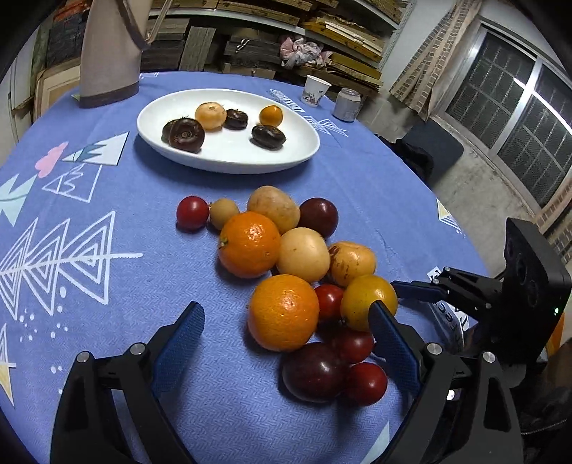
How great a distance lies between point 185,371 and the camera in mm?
107

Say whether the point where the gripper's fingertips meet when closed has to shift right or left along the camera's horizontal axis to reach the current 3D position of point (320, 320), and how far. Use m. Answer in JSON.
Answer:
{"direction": "right", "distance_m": 0.025}

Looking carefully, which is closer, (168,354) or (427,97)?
(168,354)

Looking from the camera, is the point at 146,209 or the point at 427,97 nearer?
the point at 146,209

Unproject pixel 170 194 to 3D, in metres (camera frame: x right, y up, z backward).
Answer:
(-0.112, 0.047, -0.187)

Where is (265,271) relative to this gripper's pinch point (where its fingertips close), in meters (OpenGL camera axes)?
(-0.014, 0.016, -0.017)

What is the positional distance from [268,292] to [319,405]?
88 millimetres

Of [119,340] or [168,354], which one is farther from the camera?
[119,340]

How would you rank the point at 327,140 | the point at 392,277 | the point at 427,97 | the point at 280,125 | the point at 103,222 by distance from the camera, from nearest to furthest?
1. the point at 103,222
2. the point at 392,277
3. the point at 280,125
4. the point at 327,140
5. the point at 427,97

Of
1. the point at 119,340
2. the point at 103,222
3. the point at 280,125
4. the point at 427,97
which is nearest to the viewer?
the point at 119,340

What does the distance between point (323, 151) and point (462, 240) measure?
13.43 inches

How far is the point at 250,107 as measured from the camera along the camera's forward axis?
0.34 m

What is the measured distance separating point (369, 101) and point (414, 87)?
0.48 m

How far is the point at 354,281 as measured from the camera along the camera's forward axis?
13.5 cm

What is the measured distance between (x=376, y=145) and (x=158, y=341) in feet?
1.90

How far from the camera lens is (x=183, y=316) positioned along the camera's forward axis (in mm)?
93

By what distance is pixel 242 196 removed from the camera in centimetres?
21.8

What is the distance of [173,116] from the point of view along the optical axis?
0.26 m

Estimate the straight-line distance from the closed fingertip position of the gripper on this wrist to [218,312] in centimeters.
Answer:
4.9

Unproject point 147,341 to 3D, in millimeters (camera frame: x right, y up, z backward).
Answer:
(-89, -62, -109)

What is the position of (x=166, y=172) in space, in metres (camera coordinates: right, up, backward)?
(-0.130, 0.076, -0.203)

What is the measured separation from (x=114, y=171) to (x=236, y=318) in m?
0.21

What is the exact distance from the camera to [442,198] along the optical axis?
4.002 ft

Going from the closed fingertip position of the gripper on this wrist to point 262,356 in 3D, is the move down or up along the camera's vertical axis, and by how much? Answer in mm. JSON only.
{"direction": "down", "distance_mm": 40}

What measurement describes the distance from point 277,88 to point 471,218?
4.539 feet

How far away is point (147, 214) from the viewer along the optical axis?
0.543 ft

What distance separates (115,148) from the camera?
7.87 inches
